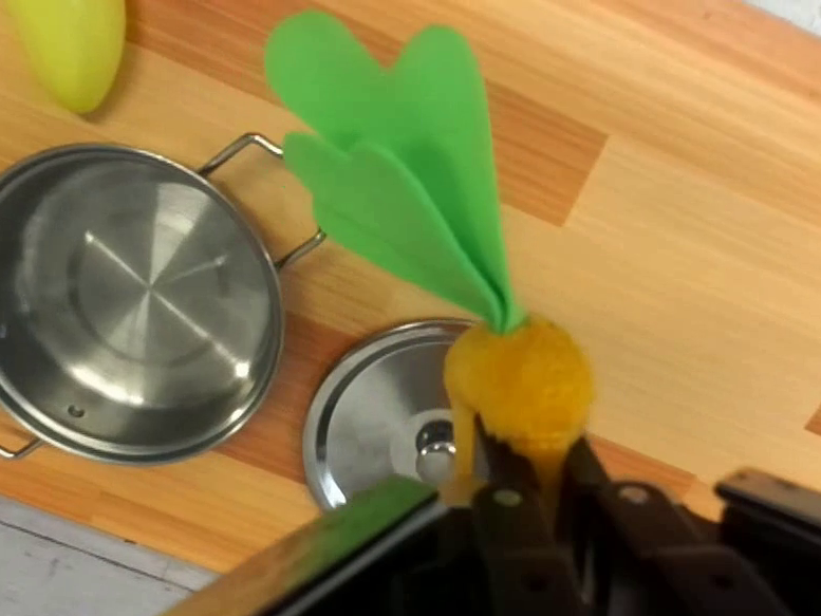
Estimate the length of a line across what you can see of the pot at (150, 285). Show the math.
Real span ≈ 10.1 cm
Edges: (123, 464), (141, 151)
Span in the image = √((141 - 123)² + (464 - 151)²) = 314 px
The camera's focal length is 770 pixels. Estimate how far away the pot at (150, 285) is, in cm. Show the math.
Depth = focal length × real span / span in the image = 770 × 10.1 / 314 = 24.8 cm
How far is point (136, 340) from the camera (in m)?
0.267
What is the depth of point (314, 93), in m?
0.186
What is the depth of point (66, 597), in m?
0.265
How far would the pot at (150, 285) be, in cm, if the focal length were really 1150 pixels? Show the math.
Depth = focal length × real span / span in the image = 1150 × 10.1 / 314 = 37.0 cm
